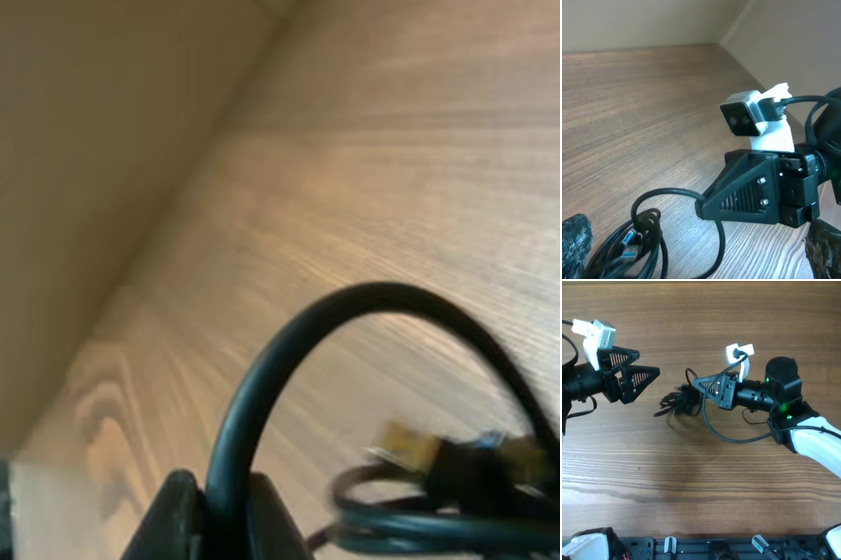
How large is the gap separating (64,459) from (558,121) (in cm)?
57.9

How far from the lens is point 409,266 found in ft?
1.326

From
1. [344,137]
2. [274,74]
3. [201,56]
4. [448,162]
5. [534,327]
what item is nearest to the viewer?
[534,327]

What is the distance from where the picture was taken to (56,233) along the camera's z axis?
79.4 cm

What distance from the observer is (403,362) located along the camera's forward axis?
0.370 metres

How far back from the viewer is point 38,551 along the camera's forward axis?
0.643 meters

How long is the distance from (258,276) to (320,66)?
0.801 feet

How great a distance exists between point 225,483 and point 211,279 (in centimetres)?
54.1

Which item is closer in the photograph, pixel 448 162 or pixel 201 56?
pixel 448 162

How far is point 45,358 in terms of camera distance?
828 mm

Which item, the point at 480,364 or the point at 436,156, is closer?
the point at 480,364

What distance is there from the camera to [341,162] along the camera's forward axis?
0.532 meters

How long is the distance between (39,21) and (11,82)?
0.078 m

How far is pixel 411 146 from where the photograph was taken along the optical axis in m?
0.464

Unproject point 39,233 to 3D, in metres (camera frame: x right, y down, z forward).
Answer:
(-0.295, -0.056, 0.788)

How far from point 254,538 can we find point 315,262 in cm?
42.0

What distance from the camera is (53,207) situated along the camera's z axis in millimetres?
785

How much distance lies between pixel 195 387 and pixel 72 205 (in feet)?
1.168

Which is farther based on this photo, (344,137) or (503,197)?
(344,137)

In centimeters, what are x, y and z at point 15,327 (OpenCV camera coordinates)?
(-33.2, 6.0, 80.5)

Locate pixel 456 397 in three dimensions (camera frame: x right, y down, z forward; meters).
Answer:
(0.084, 0.056, 0.330)

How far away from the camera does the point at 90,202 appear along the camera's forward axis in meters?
0.799

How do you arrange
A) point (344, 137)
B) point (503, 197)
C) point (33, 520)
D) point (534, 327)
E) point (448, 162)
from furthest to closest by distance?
1. point (33, 520)
2. point (344, 137)
3. point (448, 162)
4. point (503, 197)
5. point (534, 327)
